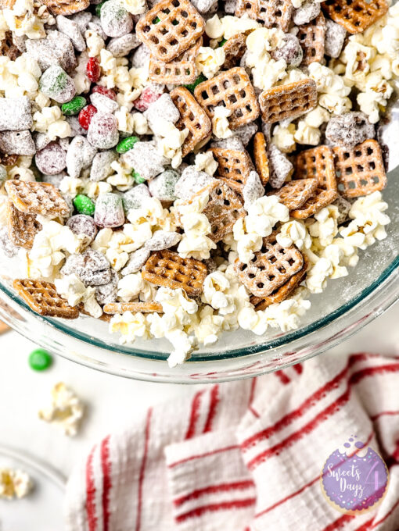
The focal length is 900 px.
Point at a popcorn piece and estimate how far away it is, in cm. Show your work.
Position in the image: (64, 410)
Opposite edges: (57, 383), (71, 436)
Size in pixels = sqrt((71 - 57)^2 + (436 - 383)^2) = 55 px
Physical size ≈ 2.7 cm
Distance = focal length * physical size / size in pixels = 900 * 2.7 / 55 = 44.2 cm
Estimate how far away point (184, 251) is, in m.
0.361
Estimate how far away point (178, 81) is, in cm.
36.8
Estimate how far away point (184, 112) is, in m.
0.372
